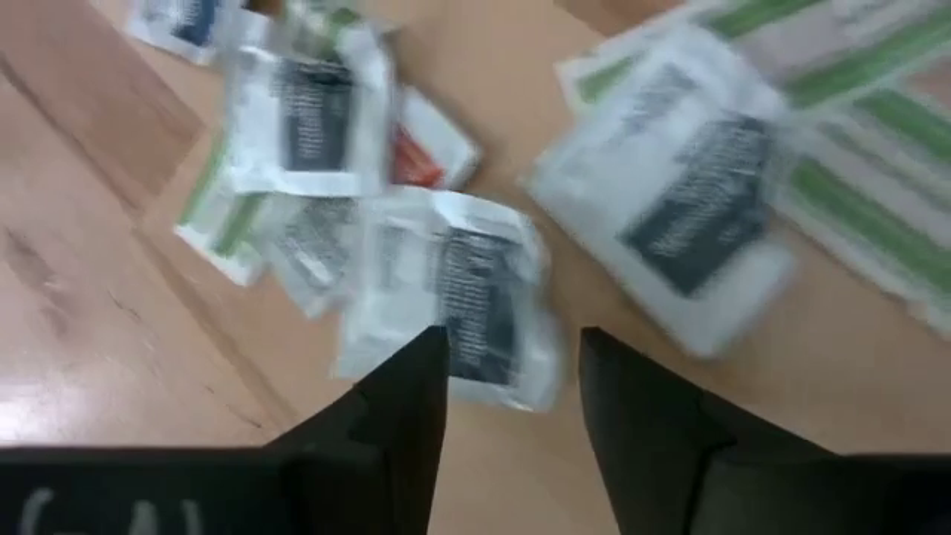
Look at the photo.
Query: Starting at the white antiseptic packet located at [453, 257] in the picture, which direction, right or left, leads horizontally to the pale-green strip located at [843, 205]?
Result: right
Query: Seen from the reverse side of a transparent slide of this photo, which side of the pale-green strip is the white antiseptic packet located at [453, 257] on: right or left?
Result: right
